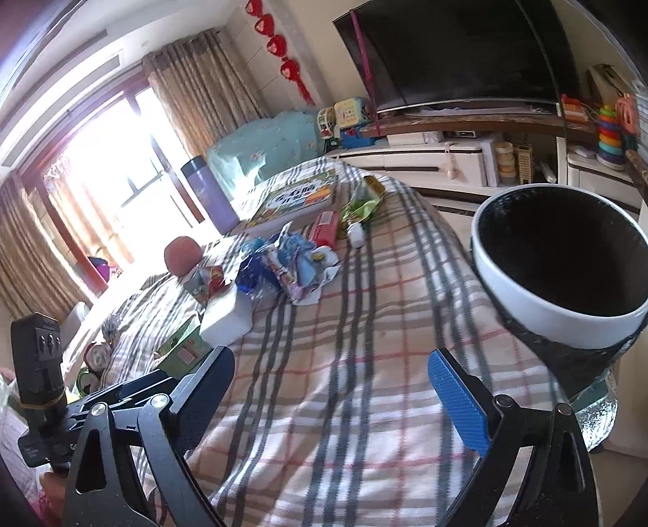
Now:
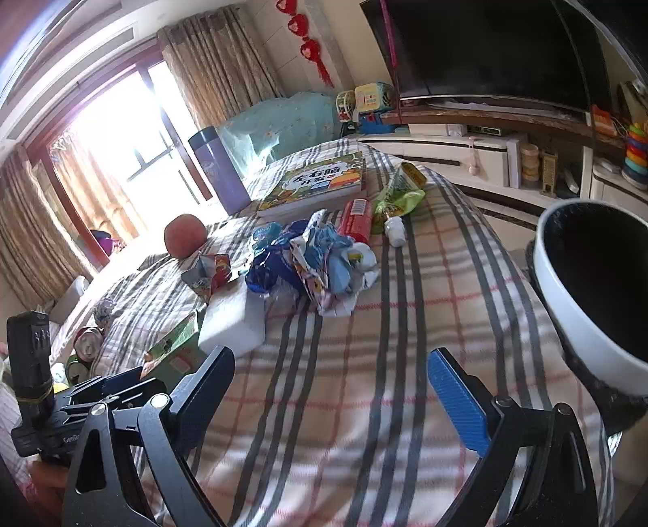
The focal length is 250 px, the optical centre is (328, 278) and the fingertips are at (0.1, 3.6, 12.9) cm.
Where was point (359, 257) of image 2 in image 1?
[323, 257]
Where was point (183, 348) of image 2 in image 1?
[188, 340]
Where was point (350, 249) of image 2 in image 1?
[314, 250]
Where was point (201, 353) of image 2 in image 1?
[203, 343]
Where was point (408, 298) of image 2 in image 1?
[363, 286]
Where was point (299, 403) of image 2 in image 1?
[278, 372]
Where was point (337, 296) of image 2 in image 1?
[306, 289]
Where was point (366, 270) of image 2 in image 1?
[328, 267]
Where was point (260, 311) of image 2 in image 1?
[248, 307]
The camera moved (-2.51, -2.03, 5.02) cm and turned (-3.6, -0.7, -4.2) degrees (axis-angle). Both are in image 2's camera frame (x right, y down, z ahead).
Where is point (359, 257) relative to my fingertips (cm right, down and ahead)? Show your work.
Match in image 1: (323, 257)
Lens distortion: small
With the camera's turn undone = (323, 257) rotated by (3.6, 0.7, 4.2) degrees = (328, 241)
Shift in x = 328 − 359 = -31 px
Pixels from centre = 328 − 328 = 0 px
Depth = (focal length × move right − pixels from centre × move ahead) / shift = (250 × (-2.51) − 0 × 5.02) / (-31) = (-627.5 − 0) / (-31) = -627.5 / (-31) = 20.2 cm
Right of the camera = (x − centre x) × depth / focal length = (359 − 328) × 20.2 / 250 = 2.5 cm
Down from the camera = (y − centre y) × depth / focal length = (257 − 278) × 20.2 / 250 = -1.7 cm
From the fingertips = (right, down, depth) − fingertips = (2.5, -1.7, 20.2) − (0.1, 3.6, 12.9) = (2.4, -5.3, 7.3) cm
Would the fingertips close on that exact spot? no
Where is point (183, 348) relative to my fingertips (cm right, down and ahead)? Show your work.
Match in image 1: (188, 340)
Lens distortion: large, but it mostly cancels out here
With the camera's turn undone = (188, 340) rotated by (3.6, 0.7, 4.2) degrees = (190, 313)
Shift in y = 313 − 348 = -35 px
Pixels from centre = 313 − 278 = 35 px
Depth = (focal length × move down − pixels from centre × move ahead) / shift = (250 × (-2.03) − 35 × 5.02) / (-35) = (-507.5 − 175.7) / (-35) = -683.2 / (-35) = 19.5 cm
Right of the camera ≈ -13.4 cm
Down from the camera ≈ 6.5 cm
From the fingertips = (right, down, depth) − fingertips = (-13.4, 6.5, 19.5) − (0.1, 3.6, 12.9) = (-13.5, 2.9, 6.6) cm
Would the fingertips close on that exact spot? no
